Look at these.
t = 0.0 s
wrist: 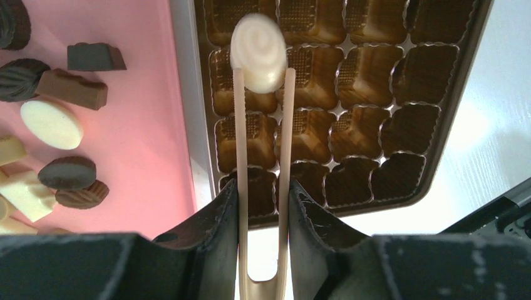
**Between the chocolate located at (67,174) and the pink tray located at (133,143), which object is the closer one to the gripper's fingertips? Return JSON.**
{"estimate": "pink tray"}

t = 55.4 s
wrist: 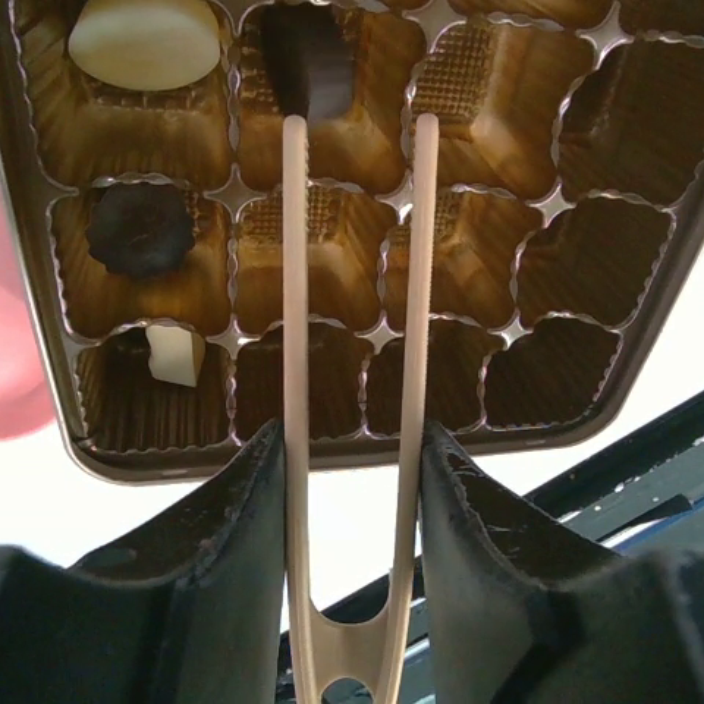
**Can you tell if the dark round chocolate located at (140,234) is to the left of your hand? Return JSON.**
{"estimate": true}

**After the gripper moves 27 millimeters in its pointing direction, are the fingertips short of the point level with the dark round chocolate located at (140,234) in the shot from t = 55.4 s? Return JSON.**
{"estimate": true}

